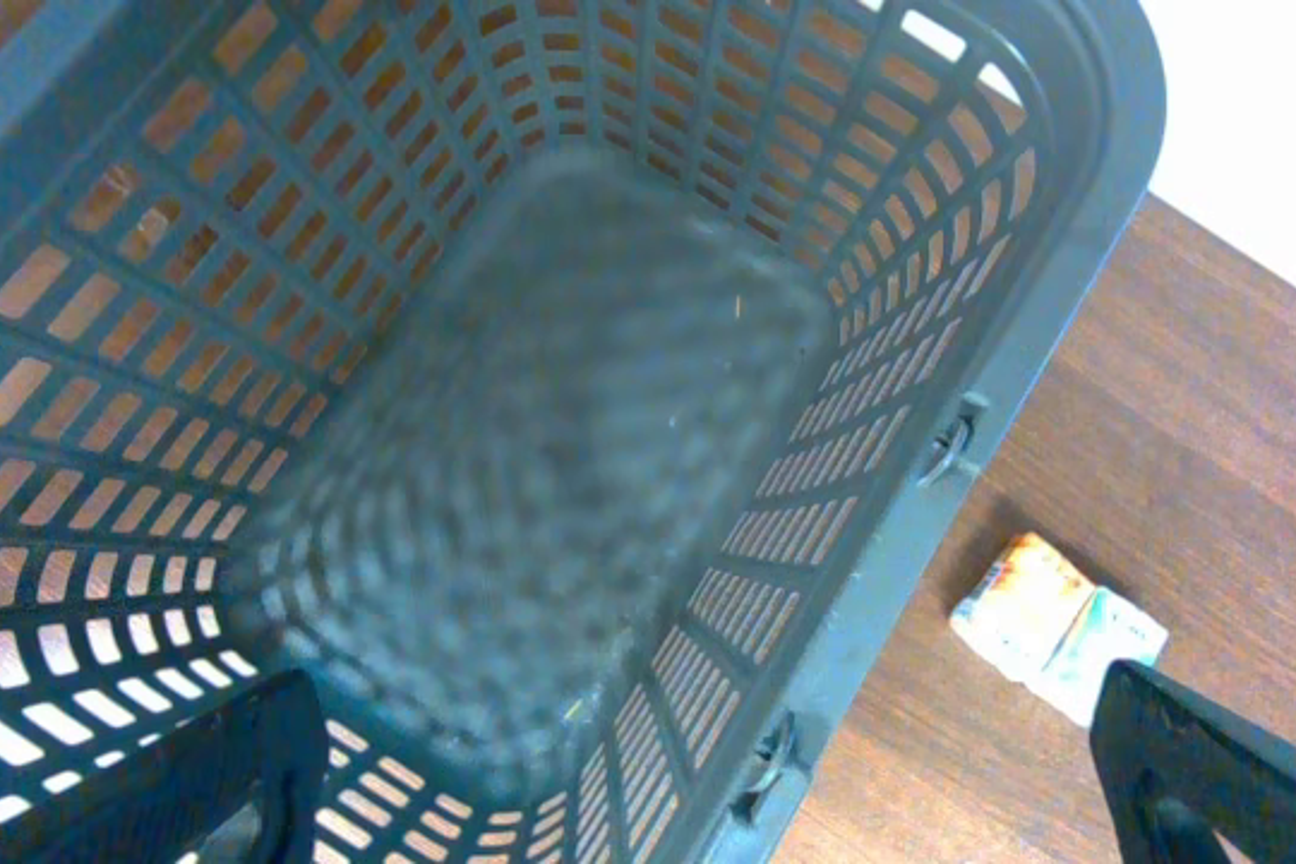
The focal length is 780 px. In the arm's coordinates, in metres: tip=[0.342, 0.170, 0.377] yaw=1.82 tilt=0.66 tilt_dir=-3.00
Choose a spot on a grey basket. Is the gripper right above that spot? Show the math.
Grey basket: at (507, 320)
Where the gripper would land: (662, 617)
Offset right in the picture ~ -0.099 m
Offset up in the picture ~ 0.177 m
Picture right, in the arm's axes = (cos(yaw), sin(yaw)) = (cos(1.82), sin(1.82)) = (-0.247, 0.969)
Picture up, in the arm's axes = (-sin(yaw), cos(yaw)) = (-0.969, -0.247)
Move = offset right * picture right + offset up * picture up = -0.099 * (-0.247, 0.969) + 0.177 * (-0.969, -0.247) = (-0.147, -0.140) m
Target = tip + move = (0.342, 0.170) + (-0.147, -0.140) = (0.195, 0.030) m
Length of the move = sqrt((-0.147)**2 + (-0.140)**2) = 0.203 m
Lined up (within 0.02 m)? 0.203 >= 0.02, so no
